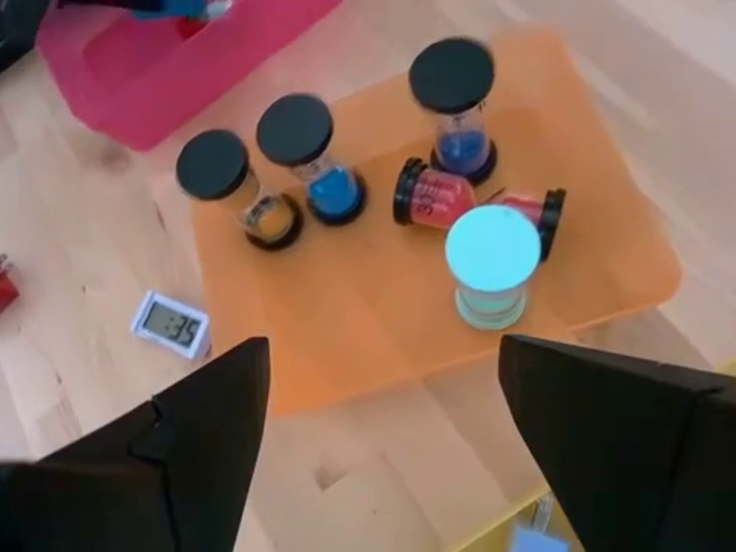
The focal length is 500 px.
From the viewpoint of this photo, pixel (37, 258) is 0.429 m away.
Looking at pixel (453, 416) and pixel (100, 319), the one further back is pixel (100, 319).
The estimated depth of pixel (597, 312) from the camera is 0.316 m.
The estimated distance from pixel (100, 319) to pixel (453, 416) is 0.288 m.
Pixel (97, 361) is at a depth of 0.385 m.
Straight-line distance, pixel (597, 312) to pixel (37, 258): 0.454 m.
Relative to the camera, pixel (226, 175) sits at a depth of 0.286 m.
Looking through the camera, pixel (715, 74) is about 0.344 m away.
